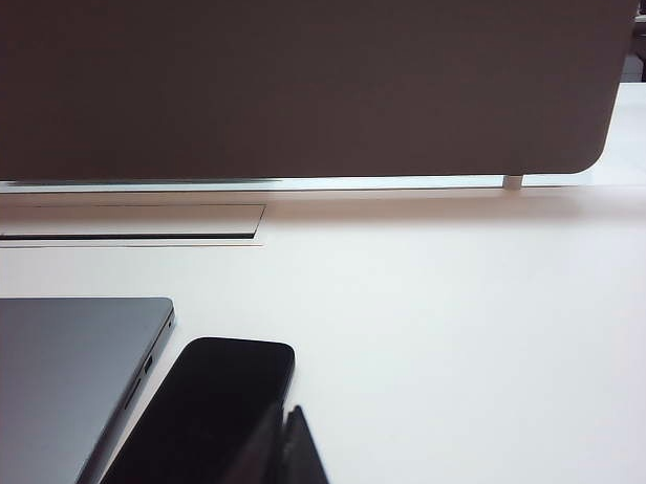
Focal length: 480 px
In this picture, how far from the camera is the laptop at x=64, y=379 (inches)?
approx. 12.3 in
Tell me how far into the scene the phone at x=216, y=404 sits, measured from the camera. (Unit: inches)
approx. 11.5 in
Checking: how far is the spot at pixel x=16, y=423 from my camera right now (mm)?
approx. 281 mm
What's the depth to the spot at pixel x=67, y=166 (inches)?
approx. 25.0 in
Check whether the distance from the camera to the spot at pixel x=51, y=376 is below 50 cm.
yes
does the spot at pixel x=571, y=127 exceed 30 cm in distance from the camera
yes
